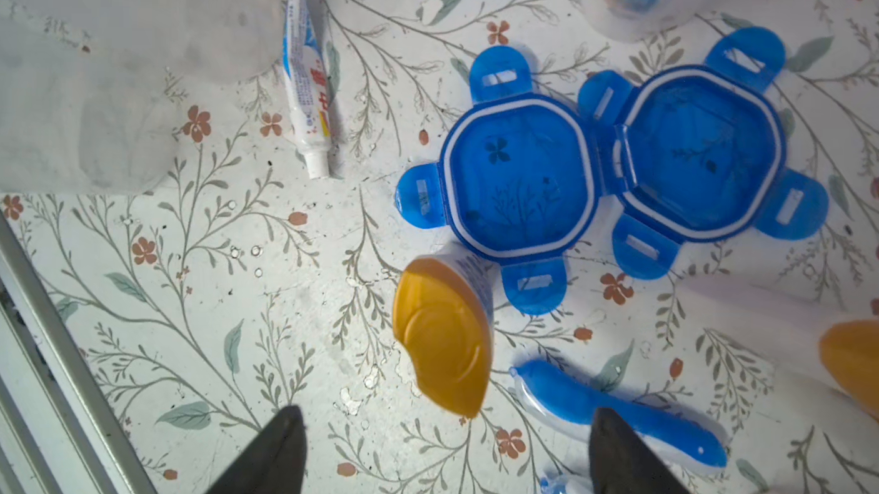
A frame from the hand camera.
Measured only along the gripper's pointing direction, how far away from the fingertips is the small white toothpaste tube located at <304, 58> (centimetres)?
17.8 centimetres
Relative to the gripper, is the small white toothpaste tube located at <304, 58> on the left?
yes
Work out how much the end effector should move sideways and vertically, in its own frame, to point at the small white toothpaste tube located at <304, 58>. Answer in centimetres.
left 8.2 centimetres, up 4.7 centimetres
